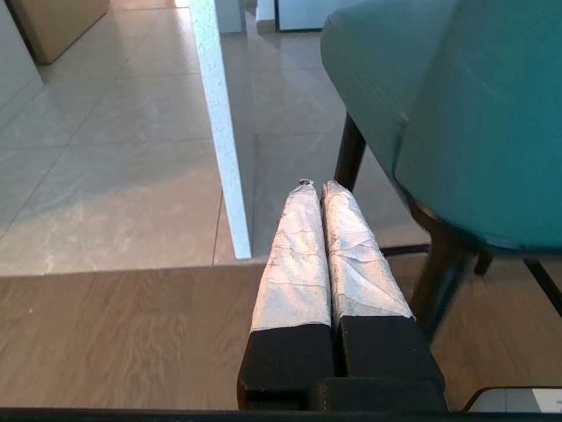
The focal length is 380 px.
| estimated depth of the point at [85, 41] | 225.9 cm |
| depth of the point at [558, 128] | 19.6 cm |
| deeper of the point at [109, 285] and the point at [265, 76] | the point at [265, 76] |
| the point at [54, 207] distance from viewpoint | 116.6 cm |
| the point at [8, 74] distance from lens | 159.3 cm |
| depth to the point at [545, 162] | 21.1 cm |
